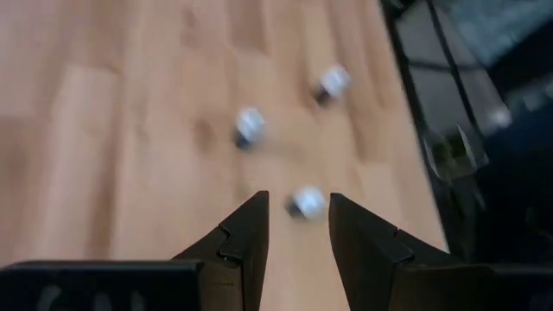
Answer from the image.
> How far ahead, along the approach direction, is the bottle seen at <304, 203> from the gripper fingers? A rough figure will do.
9 centimetres along the approach axis.
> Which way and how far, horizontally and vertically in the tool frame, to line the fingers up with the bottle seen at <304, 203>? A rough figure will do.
You'd move 1 centimetre to the right and 5 centimetres down.
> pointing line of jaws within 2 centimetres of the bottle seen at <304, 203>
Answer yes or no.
No
